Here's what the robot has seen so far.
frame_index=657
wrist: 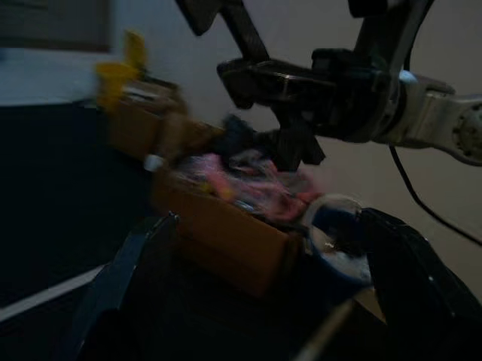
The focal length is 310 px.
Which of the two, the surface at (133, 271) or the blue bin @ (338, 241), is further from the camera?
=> It would be the blue bin @ (338, 241).
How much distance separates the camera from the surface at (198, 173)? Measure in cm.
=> The depth is 85.3 centimeters.
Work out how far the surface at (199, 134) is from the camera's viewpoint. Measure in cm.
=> Its depth is about 116.0 centimeters.
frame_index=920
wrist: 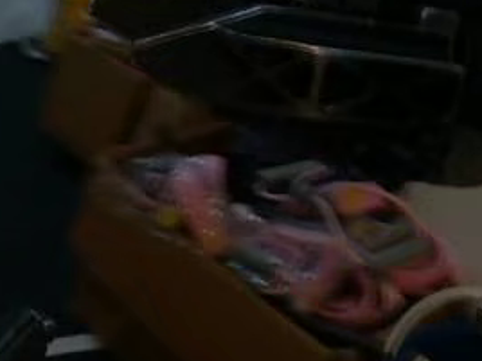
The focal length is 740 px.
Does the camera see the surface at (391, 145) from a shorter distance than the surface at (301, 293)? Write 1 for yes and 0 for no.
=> 1
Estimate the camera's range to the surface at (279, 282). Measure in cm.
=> Estimated at 90.6 centimeters.
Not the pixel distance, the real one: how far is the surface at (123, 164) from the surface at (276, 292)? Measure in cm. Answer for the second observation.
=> Looks like 27.2 centimeters.
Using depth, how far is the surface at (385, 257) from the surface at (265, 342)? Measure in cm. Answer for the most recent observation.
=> About 20.1 centimeters apart.
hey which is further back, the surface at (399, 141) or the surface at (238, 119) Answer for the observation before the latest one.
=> The surface at (238, 119) sits farther back.
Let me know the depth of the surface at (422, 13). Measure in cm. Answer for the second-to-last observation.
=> Looks like 20.0 centimeters.
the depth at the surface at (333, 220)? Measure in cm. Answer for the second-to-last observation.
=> The depth is 101.6 centimeters.
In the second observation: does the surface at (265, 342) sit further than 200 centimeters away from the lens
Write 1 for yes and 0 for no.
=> 0
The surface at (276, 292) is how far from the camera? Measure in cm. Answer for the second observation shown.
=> Approximately 89.7 centimeters.
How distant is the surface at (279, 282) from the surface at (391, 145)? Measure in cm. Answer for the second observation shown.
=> They're about 71.1 centimeters apart.
